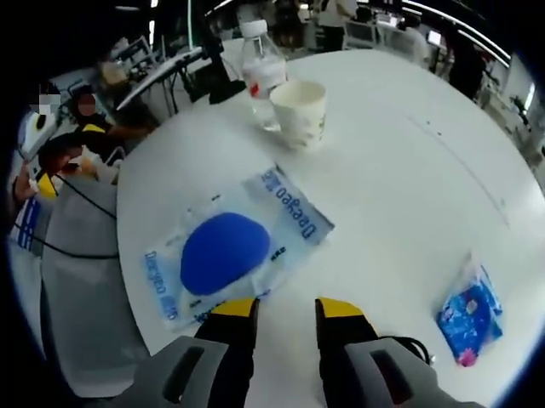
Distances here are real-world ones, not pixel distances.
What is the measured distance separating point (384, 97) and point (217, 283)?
449 mm

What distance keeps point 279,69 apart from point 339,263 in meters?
0.240

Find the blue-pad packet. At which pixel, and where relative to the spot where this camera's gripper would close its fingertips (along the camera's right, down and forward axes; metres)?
[235,246], offset (-0.058, -0.020, 0.050)

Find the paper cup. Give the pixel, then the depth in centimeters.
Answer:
(301, 112), 16.6 centimeters

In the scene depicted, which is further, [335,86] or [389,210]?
[335,86]

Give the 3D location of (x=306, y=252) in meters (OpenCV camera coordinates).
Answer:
(0.024, 0.040, 0.174)

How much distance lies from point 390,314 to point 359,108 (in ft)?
1.068

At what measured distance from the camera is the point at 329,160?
8.75 inches

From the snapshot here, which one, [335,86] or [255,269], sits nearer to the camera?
[255,269]

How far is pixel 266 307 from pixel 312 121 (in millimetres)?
199

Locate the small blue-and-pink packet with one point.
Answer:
(470, 316)

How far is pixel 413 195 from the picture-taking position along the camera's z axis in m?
0.182

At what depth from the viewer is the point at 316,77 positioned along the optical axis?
35.2cm

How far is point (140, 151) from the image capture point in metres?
0.343

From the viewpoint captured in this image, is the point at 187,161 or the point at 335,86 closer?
the point at 187,161

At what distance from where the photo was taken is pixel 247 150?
0.253 metres

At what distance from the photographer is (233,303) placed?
0.089 metres

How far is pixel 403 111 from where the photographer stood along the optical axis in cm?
25.9

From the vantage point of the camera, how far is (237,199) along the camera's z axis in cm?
20.8

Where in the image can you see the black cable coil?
(415, 346)

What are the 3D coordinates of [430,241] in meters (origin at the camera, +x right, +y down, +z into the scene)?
(0.171, 0.034, 0.153)
